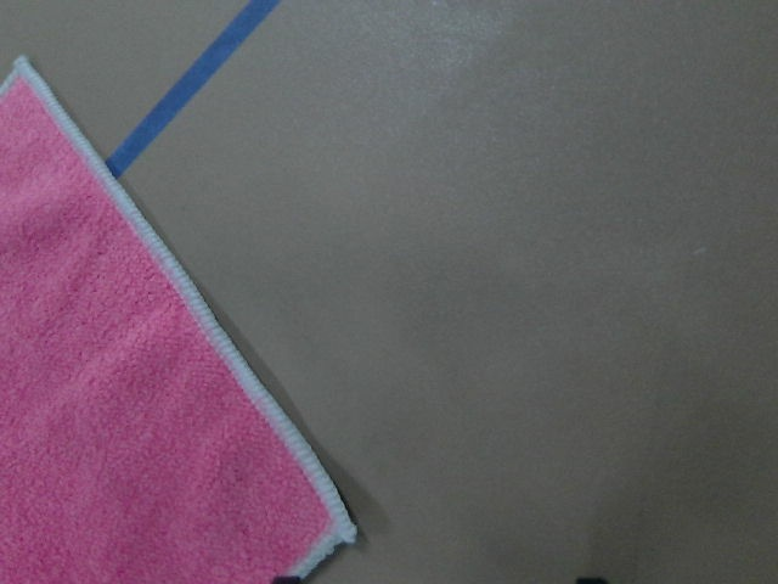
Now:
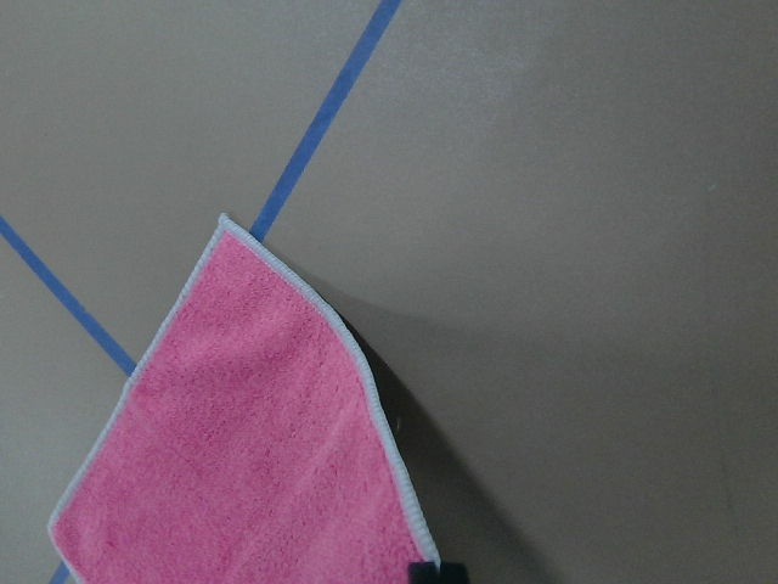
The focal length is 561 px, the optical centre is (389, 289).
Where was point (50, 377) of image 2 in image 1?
out of view
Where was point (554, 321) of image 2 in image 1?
[450, 376]
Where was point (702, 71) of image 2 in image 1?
[713, 94]
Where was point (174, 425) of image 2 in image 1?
out of view
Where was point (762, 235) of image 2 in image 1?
[740, 329]
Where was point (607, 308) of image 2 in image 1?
[519, 375]
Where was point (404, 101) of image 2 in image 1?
[332, 43]
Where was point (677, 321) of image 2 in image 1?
[604, 416]
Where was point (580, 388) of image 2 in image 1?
[461, 472]
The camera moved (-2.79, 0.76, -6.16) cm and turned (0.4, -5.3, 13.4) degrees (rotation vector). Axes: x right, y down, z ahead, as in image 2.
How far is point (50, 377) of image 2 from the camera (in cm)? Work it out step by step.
In image 1: out of view, so can't triangulate
Estimated depth ≈ 36.3 cm
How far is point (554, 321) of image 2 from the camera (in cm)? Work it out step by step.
In image 1: (450, 376)
Lens distortion: small
Without the rotation = (450, 376) rotated by (-0.4, 5.3, -13.4) degrees = (522, 359)
Shift in y = 359 - 321 = 38 px
Pixels from centre = 359 - 289 = 70 px
Depth = (focal length * move down - pixels from centre * move ahead) / shift = (561 * 0.76 - 70 * (-6.16)) / 38 = (426.36 - (-431.2)) / 38 = 857.56 / 38 = 22.6 cm
